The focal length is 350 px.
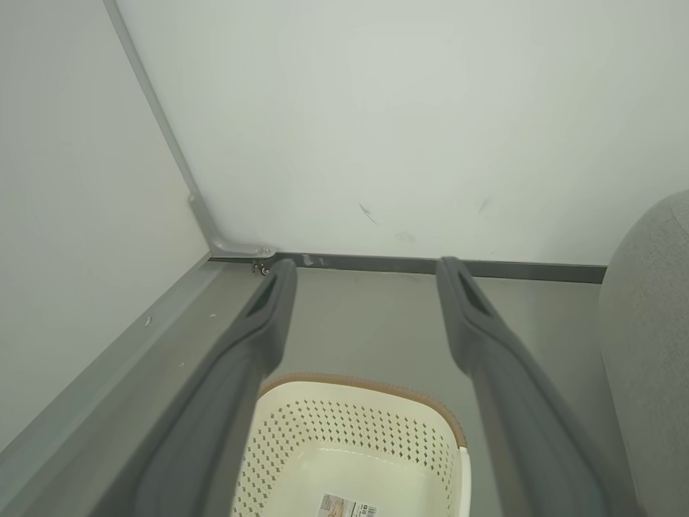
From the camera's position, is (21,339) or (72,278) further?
(72,278)

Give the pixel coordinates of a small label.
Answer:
[347, 507]

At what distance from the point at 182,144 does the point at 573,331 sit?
3.338 ft

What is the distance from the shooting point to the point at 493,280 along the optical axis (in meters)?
0.845

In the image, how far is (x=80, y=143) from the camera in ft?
2.373

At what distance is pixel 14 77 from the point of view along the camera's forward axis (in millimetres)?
610

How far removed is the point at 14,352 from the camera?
622 mm

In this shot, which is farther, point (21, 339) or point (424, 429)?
point (21, 339)

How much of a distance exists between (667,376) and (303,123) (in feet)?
2.419

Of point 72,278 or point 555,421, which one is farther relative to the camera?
point 72,278

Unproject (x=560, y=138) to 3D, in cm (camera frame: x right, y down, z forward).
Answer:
(39.0, -21.8, 63.5)

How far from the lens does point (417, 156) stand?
2.449ft

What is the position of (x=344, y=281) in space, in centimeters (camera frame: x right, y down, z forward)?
(-0.2, 6.1, 95.9)

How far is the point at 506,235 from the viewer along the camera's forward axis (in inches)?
30.93

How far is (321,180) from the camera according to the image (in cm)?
86.2

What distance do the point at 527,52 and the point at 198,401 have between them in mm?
708

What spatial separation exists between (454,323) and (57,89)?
2.957ft

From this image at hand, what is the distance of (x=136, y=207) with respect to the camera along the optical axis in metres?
0.843
